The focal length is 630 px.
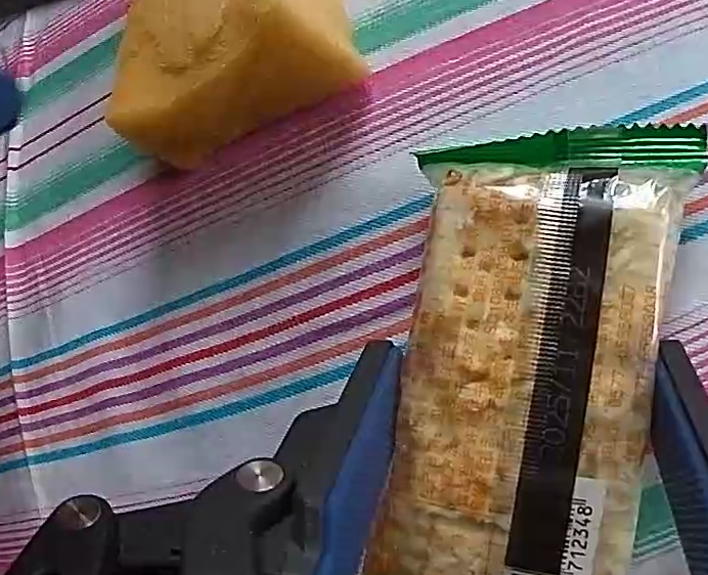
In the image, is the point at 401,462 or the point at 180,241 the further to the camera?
the point at 180,241

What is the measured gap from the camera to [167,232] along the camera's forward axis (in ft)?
0.592

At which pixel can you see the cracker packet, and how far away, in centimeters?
(525, 394), 10.5 centimeters

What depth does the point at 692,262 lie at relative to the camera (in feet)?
0.387

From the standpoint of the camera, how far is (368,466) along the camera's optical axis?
9.4 cm

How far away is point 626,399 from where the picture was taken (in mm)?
99

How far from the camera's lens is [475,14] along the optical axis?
14.6 cm

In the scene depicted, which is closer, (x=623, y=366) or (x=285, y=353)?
(x=623, y=366)

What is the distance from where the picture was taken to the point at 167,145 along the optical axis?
6.44 inches

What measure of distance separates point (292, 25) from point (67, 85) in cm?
12.9

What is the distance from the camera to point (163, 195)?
0.183 m

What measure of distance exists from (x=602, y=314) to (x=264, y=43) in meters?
0.095

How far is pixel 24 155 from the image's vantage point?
0.225 m

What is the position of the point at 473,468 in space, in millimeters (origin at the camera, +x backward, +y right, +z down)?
(-106, 19, 32)

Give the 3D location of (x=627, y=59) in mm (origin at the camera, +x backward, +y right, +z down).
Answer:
(-127, 62, -52)

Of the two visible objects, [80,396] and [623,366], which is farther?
[80,396]

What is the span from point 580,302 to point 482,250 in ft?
0.067
